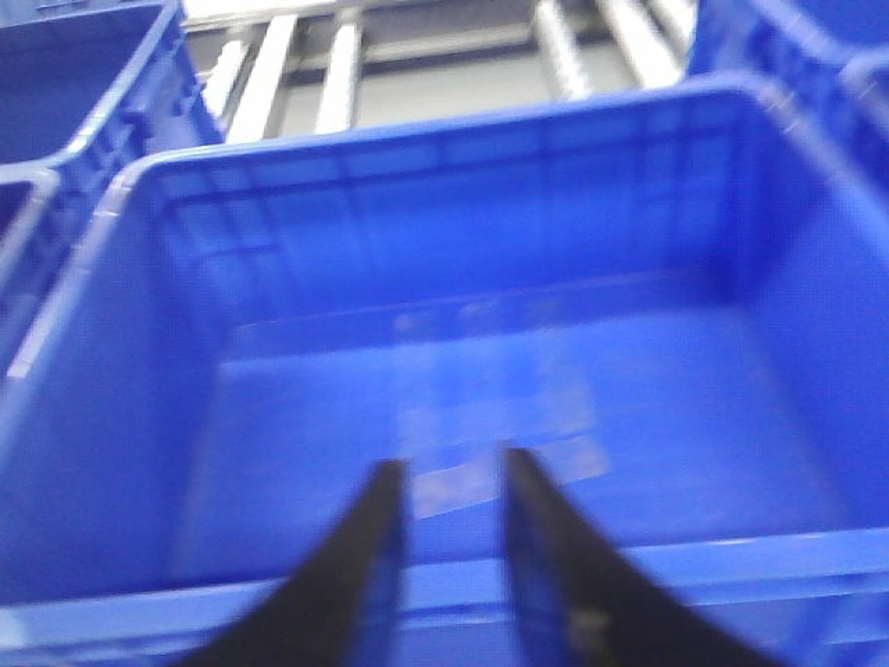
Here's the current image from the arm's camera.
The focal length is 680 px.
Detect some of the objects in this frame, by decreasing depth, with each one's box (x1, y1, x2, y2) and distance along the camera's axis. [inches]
white metal roller: [533, 0, 592, 100]; 34.6 in
white metal roller: [315, 14, 361, 133]; 32.5 in
white metal roller: [228, 14, 297, 143]; 30.6 in
blue plastic bin: [0, 76, 889, 666]; 20.0 in
blue plastic bin: [689, 0, 889, 189]; 17.2 in
blue plastic bin: [0, 171, 68, 370]; 16.6 in

